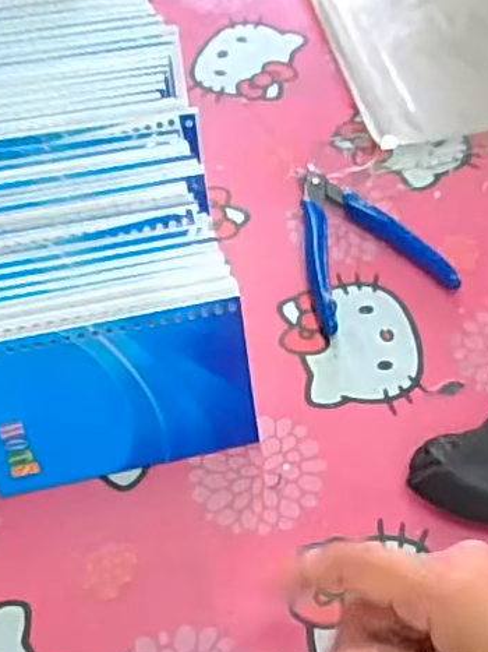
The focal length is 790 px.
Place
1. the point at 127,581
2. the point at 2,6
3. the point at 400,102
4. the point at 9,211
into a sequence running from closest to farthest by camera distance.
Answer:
the point at 127,581 < the point at 9,211 < the point at 2,6 < the point at 400,102

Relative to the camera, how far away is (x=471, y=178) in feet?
1.682

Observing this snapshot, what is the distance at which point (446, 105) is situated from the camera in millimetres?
555

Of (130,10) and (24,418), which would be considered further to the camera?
(130,10)

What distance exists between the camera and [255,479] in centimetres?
39.5

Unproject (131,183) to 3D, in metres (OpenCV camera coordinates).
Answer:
(-0.057, -0.072, 0.418)

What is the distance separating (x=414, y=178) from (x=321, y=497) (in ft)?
0.750

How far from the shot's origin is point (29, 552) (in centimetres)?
37.4

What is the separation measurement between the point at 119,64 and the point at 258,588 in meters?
0.297

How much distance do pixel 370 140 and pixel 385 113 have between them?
3.0cm

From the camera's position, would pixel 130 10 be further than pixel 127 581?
Yes

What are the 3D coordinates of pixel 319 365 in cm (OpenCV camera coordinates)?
(4.2, 2.2, 43.4)

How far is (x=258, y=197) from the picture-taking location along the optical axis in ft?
1.659

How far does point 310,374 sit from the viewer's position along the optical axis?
43.0 cm

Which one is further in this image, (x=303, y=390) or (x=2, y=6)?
(x=2, y=6)

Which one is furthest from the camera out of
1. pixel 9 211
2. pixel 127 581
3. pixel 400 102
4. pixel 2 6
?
pixel 400 102

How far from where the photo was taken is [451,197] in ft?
1.648

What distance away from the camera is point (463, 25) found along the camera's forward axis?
0.605m

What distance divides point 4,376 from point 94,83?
18.4cm

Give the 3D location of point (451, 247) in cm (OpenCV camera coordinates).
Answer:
(12.4, -4.6, 47.8)

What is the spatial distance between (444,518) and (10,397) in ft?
0.706

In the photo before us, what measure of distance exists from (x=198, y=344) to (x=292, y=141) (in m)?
0.210

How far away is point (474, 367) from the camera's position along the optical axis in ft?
1.416
